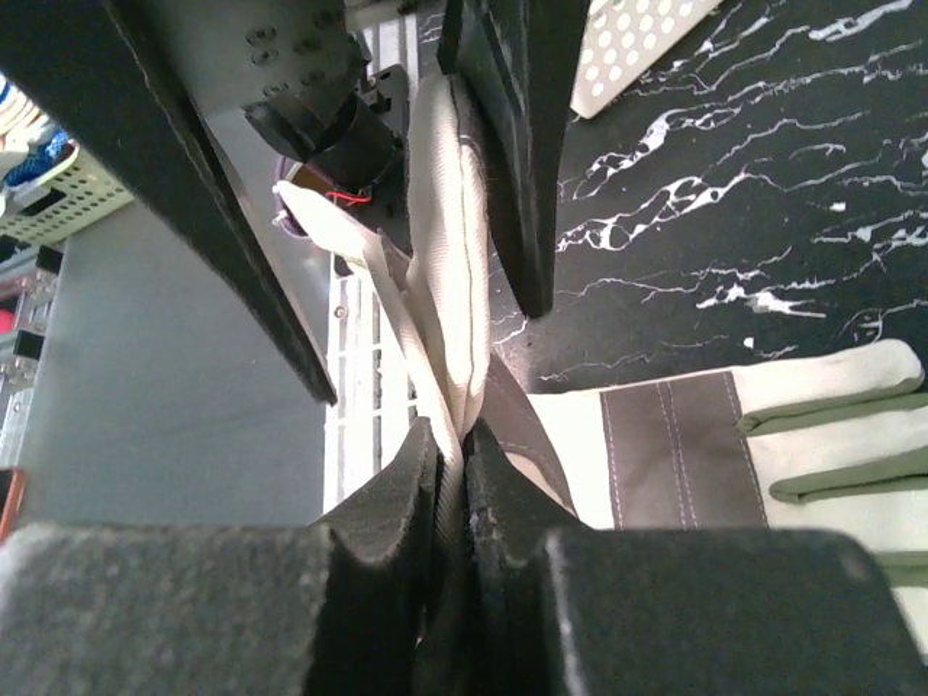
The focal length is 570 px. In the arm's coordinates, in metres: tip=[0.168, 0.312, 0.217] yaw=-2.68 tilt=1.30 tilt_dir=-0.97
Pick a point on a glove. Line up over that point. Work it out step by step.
Glove: at (814, 441)
Where the gripper would land: (612, 515)
Gap right in the picture: about 0.102 m
Gap up in the picture: about 0.028 m
Picture right, in the arm's axes = (cos(yaw), sin(yaw)) = (cos(-2.68), sin(-2.68)) = (-0.895, -0.445)
Picture up, in the arm's axes = (-sin(yaw), cos(yaw)) = (0.445, -0.895)
Move = gap right * picture right + gap up * picture up = 0.102 * (-0.895, -0.445) + 0.028 * (0.445, -0.895) = (-0.079, -0.070) m
New position = tip + move = (0.168, 0.312) + (-0.079, -0.070) = (0.089, 0.242) m
Length of the move = sqrt((-0.079)^2 + (-0.070)^2) = 0.106 m
Lined up before the move (within 0.02 m)? 0.106 >= 0.02, so no
